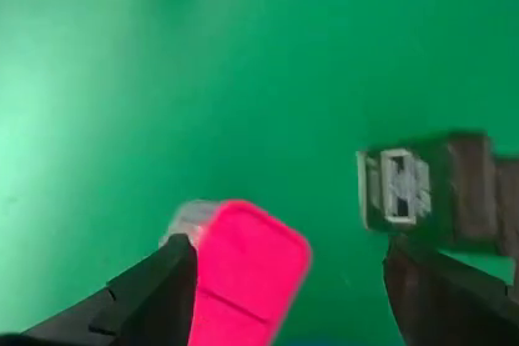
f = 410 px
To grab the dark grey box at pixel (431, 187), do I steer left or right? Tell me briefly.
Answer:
right
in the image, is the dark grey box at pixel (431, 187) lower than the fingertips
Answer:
No.
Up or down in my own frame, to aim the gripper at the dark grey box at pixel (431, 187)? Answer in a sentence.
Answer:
Shift down.
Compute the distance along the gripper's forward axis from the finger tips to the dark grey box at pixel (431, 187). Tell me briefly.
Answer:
Something like 4.5 inches.
